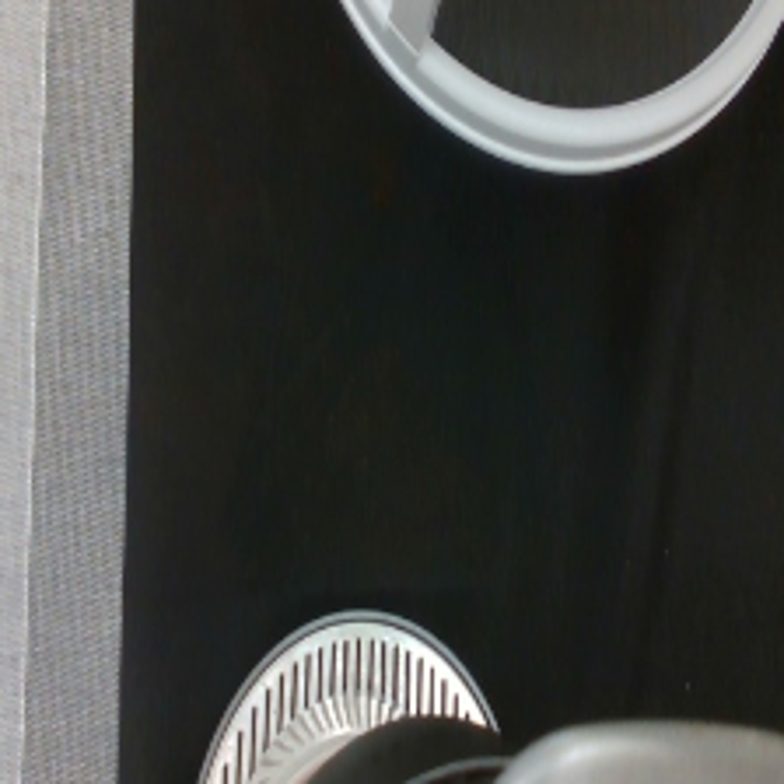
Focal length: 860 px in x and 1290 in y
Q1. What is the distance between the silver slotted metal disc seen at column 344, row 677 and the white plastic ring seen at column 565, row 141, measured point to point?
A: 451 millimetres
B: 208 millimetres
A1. B: 208 millimetres

